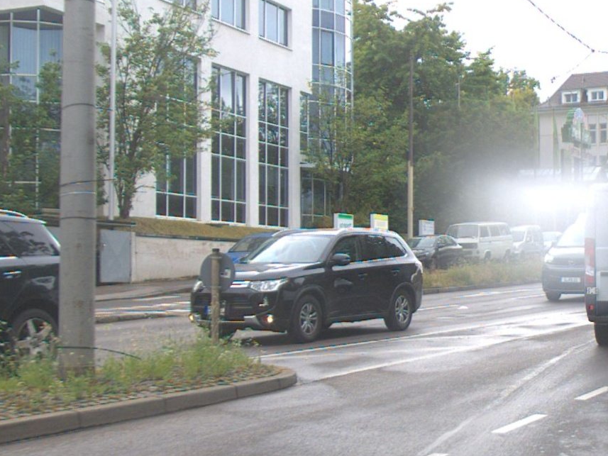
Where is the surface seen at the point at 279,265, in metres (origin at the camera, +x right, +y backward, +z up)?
(-0.35, -16.76, -0.52)

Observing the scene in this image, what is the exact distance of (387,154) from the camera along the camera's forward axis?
2110 inches

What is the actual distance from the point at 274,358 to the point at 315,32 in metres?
40.6

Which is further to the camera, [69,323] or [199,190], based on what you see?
[199,190]

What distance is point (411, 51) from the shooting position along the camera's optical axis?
63.6m

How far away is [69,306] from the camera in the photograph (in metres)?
10.8

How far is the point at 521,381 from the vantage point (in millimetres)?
11884

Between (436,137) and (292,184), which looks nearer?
(292,184)

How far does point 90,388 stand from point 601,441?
4.34 meters

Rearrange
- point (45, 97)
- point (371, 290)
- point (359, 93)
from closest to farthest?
point (371, 290), point (45, 97), point (359, 93)

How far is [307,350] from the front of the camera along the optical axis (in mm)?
15430

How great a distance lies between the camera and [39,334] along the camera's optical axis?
1305cm

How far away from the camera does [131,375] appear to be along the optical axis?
10813mm

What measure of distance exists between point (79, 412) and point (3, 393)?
0.98 m

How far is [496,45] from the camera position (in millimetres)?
69382

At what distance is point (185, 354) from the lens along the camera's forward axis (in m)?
11.9

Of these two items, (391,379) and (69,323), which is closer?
(69,323)

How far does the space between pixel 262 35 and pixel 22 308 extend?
37.7 meters

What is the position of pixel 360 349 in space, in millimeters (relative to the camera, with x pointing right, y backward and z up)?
(760, -15340, -1554)

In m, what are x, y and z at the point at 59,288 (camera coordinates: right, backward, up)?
(-2.20, -10.85, -0.52)

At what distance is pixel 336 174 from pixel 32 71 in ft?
53.2

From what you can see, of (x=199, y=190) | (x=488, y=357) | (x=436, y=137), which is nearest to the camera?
(x=488, y=357)

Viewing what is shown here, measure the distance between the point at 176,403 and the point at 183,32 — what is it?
27.9 m
